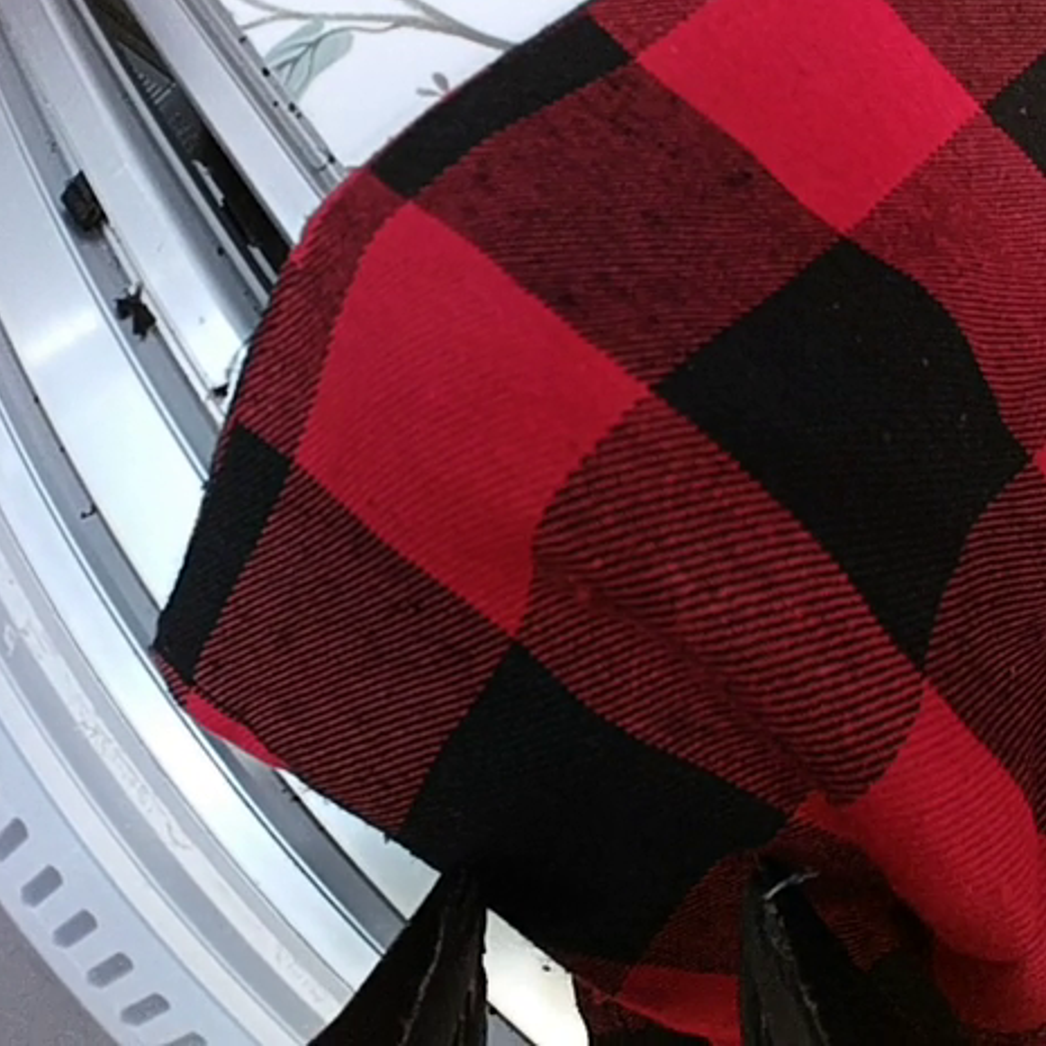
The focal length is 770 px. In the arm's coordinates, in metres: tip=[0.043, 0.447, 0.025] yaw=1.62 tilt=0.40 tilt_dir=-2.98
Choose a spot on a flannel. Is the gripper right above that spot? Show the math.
Flannel: at (768, 444)
Spot straight below the gripper: (611, 895)
Error right in the picture ≈ 0.018 m
Error up in the picture ≈ 0.058 m
Picture right, in the arm's axes = (cos(yaw), sin(yaw)) = (cos(1.62), sin(1.62)) = (-0.049, 0.999)
Picture up, in the arm's axes = (-sin(yaw), cos(yaw)) = (-0.999, -0.049)
Move = error right × picture right + error up × picture up = 0.018 × (-0.049, 0.999) + 0.058 × (-0.999, -0.049) = (-0.059, 0.015) m
New position = tip + move = (0.043, 0.447) + (-0.059, 0.015) = (-0.016, 0.462) m
Length of the move = √((-0.059)² + 0.015²) = 0.061 m
Lined up (within 0.02 m)? 0.061 ≥ 0.02, so no
